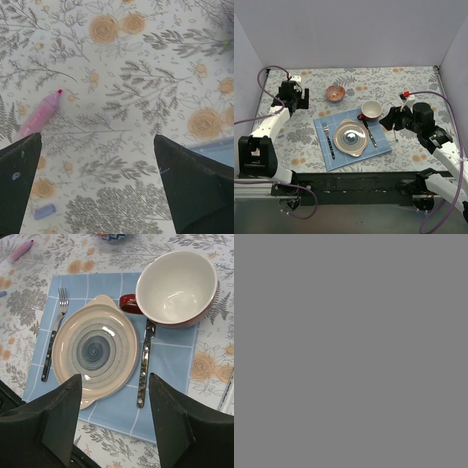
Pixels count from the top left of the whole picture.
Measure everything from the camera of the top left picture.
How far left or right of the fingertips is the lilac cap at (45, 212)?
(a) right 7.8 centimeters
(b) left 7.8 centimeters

(b) left 7.8 centimeters

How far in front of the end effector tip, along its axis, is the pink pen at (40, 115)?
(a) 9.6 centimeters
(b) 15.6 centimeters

(a) 9.6 centimeters

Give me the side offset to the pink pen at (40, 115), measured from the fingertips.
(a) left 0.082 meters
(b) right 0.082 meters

(a) left 0.082 meters

